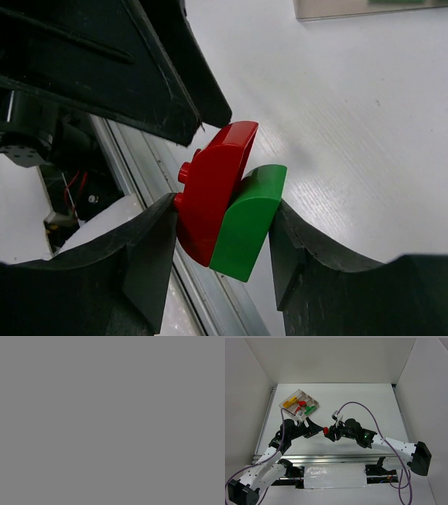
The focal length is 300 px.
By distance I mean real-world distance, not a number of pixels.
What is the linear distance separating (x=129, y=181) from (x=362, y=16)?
375 millimetres

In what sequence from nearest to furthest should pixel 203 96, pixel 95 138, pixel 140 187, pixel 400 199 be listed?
pixel 203 96
pixel 400 199
pixel 140 187
pixel 95 138

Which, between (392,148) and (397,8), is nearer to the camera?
(392,148)

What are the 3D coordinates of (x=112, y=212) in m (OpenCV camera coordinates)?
(-0.145, 0.056, 0.398)

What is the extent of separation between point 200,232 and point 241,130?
0.047m

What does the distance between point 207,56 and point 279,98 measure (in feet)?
0.426

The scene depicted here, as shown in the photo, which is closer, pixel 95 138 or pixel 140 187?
pixel 140 187

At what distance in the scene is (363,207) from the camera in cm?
31.0

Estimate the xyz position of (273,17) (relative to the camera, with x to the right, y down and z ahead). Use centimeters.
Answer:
(7.0, -21.3, 42.1)

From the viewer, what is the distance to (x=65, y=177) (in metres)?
0.443

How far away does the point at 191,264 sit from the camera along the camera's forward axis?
14.26 inches

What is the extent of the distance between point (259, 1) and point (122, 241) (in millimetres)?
448

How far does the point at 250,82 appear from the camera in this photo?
1.313 feet

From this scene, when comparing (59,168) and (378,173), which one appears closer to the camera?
(378,173)

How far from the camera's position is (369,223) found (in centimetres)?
30.3

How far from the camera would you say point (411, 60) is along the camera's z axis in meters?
0.338

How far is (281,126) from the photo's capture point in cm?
36.7

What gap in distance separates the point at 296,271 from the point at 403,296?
44 mm

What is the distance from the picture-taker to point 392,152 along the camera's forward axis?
12.44 inches

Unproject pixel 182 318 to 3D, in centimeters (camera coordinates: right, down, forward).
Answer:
(-4.5, 16.4, 33.3)

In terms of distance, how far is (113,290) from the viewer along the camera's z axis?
0.232 feet

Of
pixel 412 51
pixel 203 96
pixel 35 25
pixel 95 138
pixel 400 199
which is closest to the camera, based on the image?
pixel 35 25

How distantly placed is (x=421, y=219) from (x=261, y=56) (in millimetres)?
273
